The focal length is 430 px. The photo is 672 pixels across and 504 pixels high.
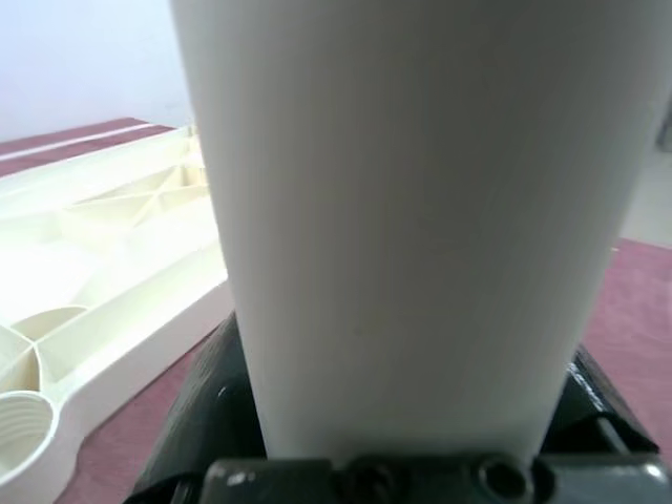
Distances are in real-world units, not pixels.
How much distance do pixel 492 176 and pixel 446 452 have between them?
0.142 ft

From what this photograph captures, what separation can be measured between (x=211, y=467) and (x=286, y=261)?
0.106 feet

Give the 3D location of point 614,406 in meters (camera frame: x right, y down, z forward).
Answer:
(0.043, 0.025, 0.066)

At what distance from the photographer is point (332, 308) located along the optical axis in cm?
5.5

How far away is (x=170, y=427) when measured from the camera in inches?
2.54

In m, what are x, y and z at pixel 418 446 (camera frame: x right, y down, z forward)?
(0.012, 0.030, 0.064)

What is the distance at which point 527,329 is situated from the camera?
5.6 centimetres

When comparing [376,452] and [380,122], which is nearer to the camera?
[380,122]

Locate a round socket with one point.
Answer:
(20, 419)

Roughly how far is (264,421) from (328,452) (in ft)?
0.037

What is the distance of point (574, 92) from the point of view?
0.042 meters

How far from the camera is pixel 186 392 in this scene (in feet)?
0.219

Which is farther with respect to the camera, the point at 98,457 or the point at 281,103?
the point at 98,457

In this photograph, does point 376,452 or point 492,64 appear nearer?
point 492,64

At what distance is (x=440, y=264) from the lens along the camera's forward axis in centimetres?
5.0

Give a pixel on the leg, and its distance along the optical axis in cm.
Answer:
(408, 210), 4.7 cm

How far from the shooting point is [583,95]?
0.042 m

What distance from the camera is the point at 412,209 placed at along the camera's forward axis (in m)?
0.047
